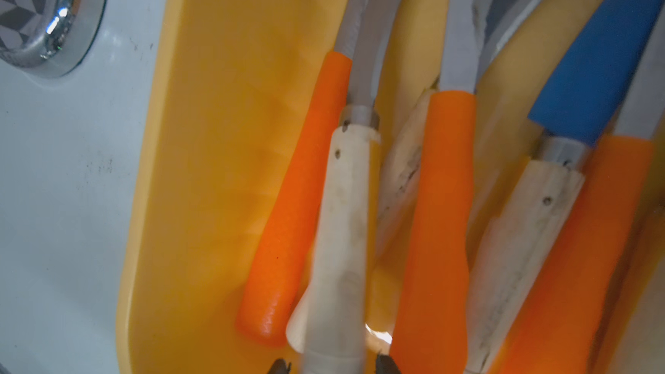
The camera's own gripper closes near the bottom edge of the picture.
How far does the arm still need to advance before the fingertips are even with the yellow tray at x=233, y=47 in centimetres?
4.9
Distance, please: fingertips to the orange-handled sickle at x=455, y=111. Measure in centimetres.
9.8
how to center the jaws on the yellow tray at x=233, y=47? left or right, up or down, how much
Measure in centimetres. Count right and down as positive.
[-3.2, -9.8]
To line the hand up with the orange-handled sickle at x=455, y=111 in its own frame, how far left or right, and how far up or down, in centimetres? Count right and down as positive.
[4.7, -7.9]
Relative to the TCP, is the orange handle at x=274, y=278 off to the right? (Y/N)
N
